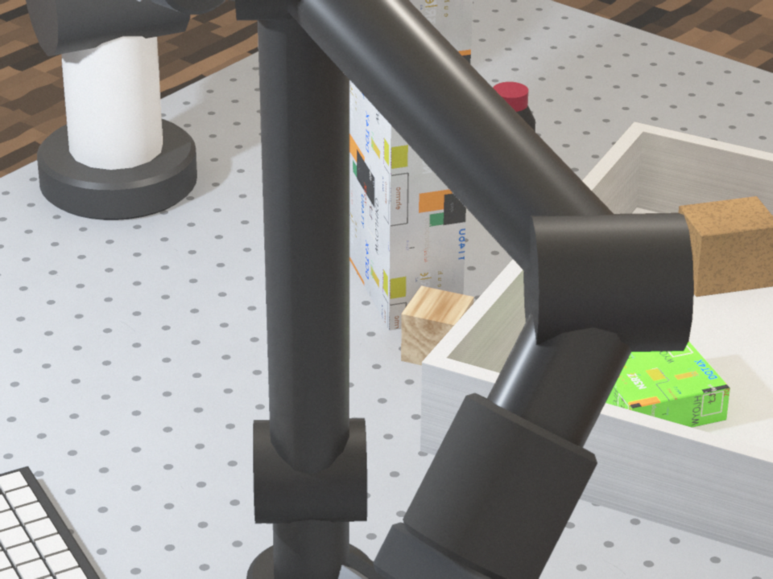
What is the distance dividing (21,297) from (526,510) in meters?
0.820

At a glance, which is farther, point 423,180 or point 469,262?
point 469,262

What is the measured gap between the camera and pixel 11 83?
11.440 feet

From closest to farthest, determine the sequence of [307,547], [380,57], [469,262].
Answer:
[380,57] → [307,547] → [469,262]

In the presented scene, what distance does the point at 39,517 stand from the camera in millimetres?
1383

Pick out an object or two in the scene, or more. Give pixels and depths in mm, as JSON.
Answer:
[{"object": "cube", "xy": [429, 321], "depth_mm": 1544}]

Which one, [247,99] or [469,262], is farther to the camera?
[247,99]

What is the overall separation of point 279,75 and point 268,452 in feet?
0.868

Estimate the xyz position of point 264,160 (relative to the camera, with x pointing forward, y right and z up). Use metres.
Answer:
(1.117, -0.065, 0.068)

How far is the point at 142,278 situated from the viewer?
1669 millimetres

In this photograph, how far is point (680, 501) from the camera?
1.392m

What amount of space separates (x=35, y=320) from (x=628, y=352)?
783 mm

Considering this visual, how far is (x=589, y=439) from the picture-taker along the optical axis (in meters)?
1.402

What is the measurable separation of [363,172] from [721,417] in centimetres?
33.1

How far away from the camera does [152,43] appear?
5.633 feet

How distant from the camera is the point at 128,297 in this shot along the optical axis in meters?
1.645

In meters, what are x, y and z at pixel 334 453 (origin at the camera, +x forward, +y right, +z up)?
(1.235, -0.030, -0.096)

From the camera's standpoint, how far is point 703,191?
68.02 inches
